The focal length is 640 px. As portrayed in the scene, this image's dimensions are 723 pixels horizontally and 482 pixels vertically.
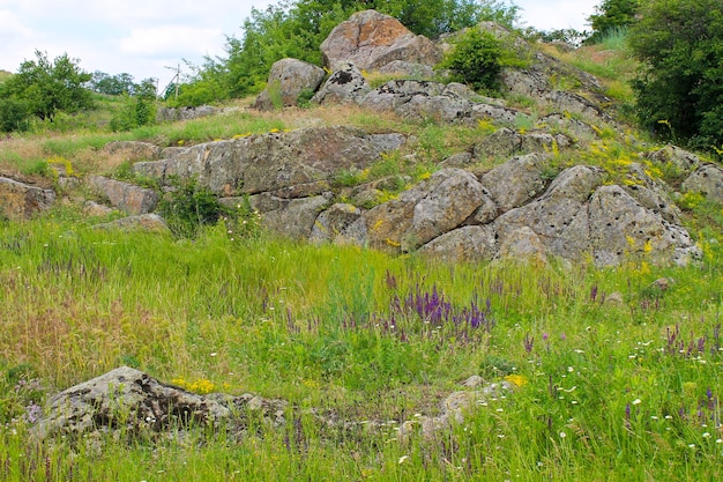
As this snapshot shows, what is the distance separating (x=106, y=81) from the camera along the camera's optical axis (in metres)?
74.2

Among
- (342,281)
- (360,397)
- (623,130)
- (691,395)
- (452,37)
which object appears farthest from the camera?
(452,37)

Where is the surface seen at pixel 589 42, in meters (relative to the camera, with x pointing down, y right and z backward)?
(-9.97, 11.45, -32.31)

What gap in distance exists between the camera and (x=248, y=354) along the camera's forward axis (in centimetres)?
556

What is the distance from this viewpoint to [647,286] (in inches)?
318

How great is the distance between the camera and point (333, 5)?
1049 inches

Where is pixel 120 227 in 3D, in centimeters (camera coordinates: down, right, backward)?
(-22, -387, -1035)

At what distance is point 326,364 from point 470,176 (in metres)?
6.51

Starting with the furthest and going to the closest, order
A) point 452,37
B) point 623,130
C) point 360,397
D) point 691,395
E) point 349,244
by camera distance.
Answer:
point 452,37 > point 623,130 > point 349,244 > point 360,397 > point 691,395

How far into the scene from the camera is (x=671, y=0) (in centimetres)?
1622

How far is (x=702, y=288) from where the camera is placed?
7770 millimetres

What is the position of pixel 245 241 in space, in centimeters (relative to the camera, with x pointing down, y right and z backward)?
(0, -167, -924)

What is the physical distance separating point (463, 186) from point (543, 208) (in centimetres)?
133

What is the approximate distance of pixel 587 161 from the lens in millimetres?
11516

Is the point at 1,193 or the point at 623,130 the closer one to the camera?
the point at 1,193

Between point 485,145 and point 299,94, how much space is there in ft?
26.9

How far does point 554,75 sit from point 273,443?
1868 centimetres

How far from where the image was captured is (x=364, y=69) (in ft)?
70.6

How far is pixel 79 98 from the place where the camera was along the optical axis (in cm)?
2873

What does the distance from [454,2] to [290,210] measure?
20869 mm

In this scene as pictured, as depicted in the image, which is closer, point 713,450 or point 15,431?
point 713,450

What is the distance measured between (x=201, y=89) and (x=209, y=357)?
20.8m

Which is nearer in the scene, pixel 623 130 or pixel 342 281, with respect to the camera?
pixel 342 281
